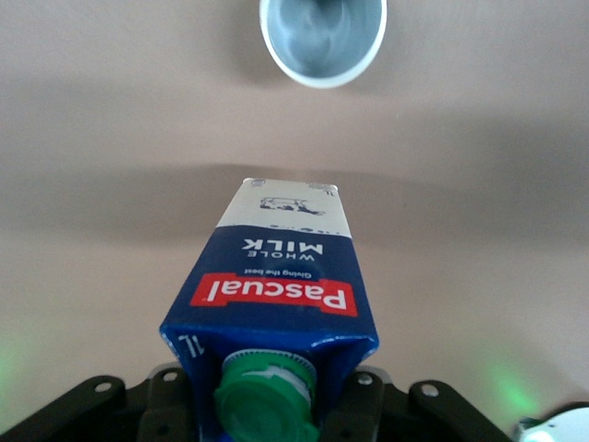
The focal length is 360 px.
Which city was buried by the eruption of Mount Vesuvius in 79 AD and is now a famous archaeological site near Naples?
The Roman city of Pompeii was buried by that eruption.
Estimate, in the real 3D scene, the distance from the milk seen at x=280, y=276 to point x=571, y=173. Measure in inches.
They're about 16.5 inches apart.
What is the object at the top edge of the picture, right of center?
It is a light-colored round cup with an open top.
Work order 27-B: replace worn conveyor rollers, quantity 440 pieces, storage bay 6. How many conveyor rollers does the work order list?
440 pieces
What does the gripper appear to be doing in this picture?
It seems to be holding a carton, perhaps to pour from it into a cup.
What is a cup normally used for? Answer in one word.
Drinking
